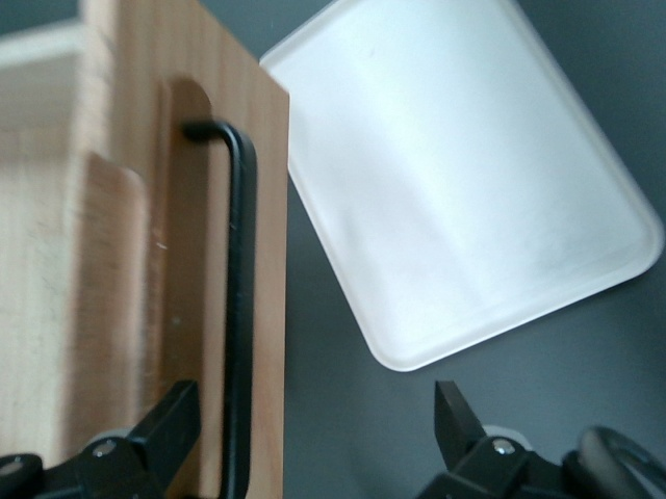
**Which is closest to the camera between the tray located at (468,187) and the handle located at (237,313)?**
the handle

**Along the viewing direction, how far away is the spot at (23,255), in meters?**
0.243 m

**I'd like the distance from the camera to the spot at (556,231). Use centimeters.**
36.7 cm

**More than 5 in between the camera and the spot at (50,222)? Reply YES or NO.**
YES

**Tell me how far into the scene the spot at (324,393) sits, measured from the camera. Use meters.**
0.435 m

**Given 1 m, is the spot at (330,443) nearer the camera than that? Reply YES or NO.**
YES

